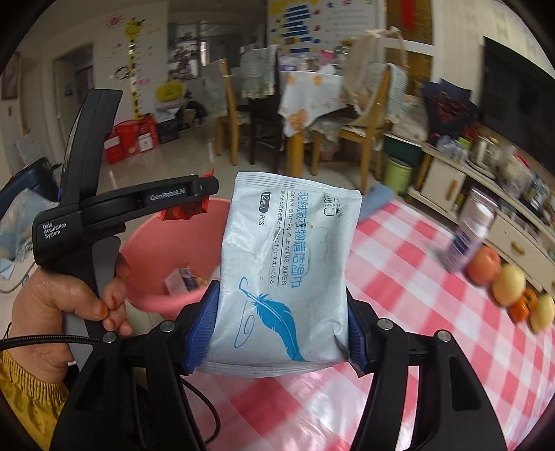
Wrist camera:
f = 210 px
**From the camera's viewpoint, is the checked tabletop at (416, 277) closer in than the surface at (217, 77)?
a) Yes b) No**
a

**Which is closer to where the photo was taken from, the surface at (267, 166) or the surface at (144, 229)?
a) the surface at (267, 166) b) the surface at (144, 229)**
b

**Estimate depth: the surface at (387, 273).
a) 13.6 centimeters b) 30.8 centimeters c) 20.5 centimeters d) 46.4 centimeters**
b

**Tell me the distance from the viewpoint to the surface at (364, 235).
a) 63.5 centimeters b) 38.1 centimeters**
b

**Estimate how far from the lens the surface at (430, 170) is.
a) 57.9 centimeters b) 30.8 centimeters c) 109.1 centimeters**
c

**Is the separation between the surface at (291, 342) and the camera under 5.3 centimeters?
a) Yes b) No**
b

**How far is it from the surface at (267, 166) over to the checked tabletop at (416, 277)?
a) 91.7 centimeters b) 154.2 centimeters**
b

